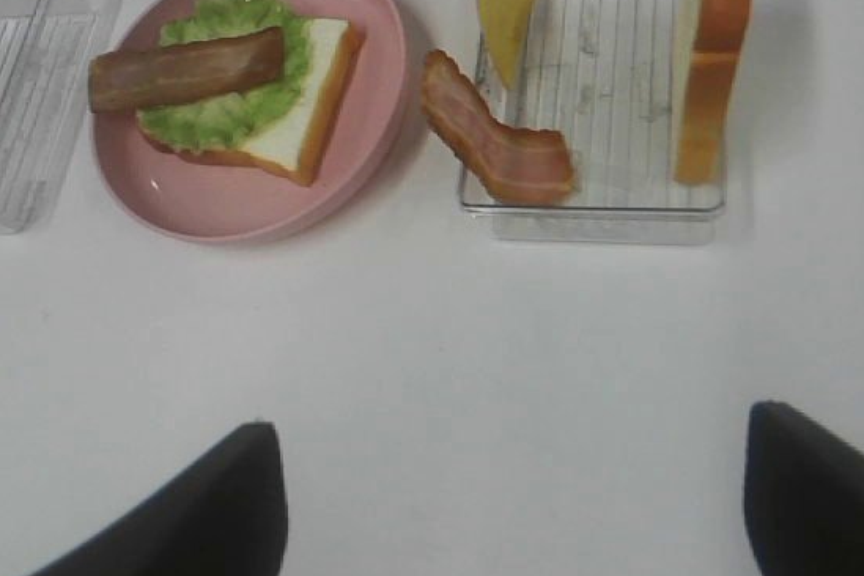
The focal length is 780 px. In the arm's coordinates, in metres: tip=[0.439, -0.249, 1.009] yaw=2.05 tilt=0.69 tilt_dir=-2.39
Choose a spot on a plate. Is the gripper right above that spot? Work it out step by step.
Plate: at (195, 203)
Where the gripper would land: (612, 492)
Gap right in the image ≈ -0.246 m
Gap up in the image ≈ 0.171 m
Image right, in the arm's axes = (cos(yaw), sin(yaw)) = (cos(2.05), sin(2.05)) = (-0.461, 0.887)
Image up, in the arm's axes = (-sin(yaw), cos(yaw)) = (-0.887, -0.461)
Move = gap right × image right + gap up × image up = -0.246 × (-0.461, 0.887) + 0.171 × (-0.887, -0.461) = (-0.038, -0.297) m
Target = tip + move = (0.439, -0.249) + (-0.038, -0.297) = (0.401, -0.546) m
Distance to move = √((-0.038)² + (-0.297)²) = 0.299 m
Lined up (within 0.02 m)? 0.299 ≥ 0.02, so no
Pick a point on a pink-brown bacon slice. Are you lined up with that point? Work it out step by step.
Pink-brown bacon slice: at (521, 164)
Where the gripper would land: (612, 492)
Gap right in the image ≈ -0.041 m
Gap up in the image ≈ 0.172 m
Image right, in the arm's axes = (cos(yaw), sin(yaw)) = (cos(2.05), sin(2.05)) = (-0.461, 0.887)
Image up, in the arm's axes = (-sin(yaw), cos(yaw)) = (-0.887, -0.461)
Move = gap right × image right + gap up × image up = -0.041 × (-0.461, 0.887) + 0.172 × (-0.887, -0.461) = (-0.134, -0.116) m
Target = tip + move = (0.439, -0.249) + (-0.134, -0.116) = (0.305, -0.365) m
Distance to move = √((-0.134)² + (-0.116)²) = 0.177 m
Lined up (within 0.02 m)? 0.177 ≥ 0.02, so no
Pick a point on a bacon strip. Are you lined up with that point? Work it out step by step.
Bacon strip: at (175, 74)
Where the gripper would land: (612, 492)
Gap right in the image ≈ -0.257 m
Gap up in the image ≈ 0.250 m
Image right, in the arm's axes = (cos(yaw), sin(yaw)) = (cos(2.05), sin(2.05)) = (-0.461, 0.887)
Image up, in the arm's axes = (-sin(yaw), cos(yaw)) = (-0.887, -0.461)
Move = gap right × image right + gap up × image up = -0.257 × (-0.461, 0.887) + 0.250 × (-0.887, -0.461) = (-0.103, -0.343) m
Target = tip + move = (0.439, -0.249) + (-0.103, -0.343) = (0.336, -0.592) m
Distance to move = √((-0.103)² + (-0.343)²) = 0.358 m
Lined up (within 0.02 m)? 0.358 ≥ 0.02, so no
